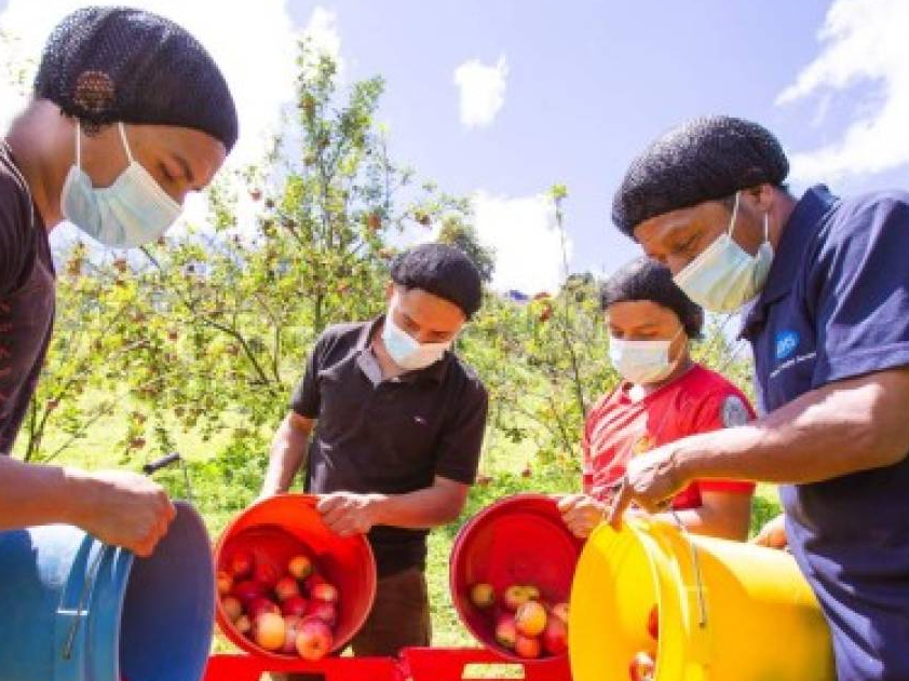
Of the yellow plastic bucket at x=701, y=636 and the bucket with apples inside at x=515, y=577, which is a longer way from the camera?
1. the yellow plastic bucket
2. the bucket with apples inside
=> 2. the bucket with apples inside
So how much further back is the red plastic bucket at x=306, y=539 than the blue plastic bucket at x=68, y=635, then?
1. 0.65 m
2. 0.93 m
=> 2. 0.93 m
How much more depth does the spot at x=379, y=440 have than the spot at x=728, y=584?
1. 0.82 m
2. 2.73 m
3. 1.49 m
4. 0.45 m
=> 1. 0.82 m
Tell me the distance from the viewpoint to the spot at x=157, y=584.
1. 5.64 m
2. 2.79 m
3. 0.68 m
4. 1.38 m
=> 4. 1.38 m
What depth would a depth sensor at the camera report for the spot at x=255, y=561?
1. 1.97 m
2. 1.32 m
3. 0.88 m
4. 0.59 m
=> 1. 1.97 m
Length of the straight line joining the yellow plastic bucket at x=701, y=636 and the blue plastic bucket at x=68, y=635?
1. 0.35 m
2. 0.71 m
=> 2. 0.71 m
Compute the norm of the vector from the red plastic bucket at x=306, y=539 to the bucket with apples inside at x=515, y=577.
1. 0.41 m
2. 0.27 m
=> 1. 0.41 m
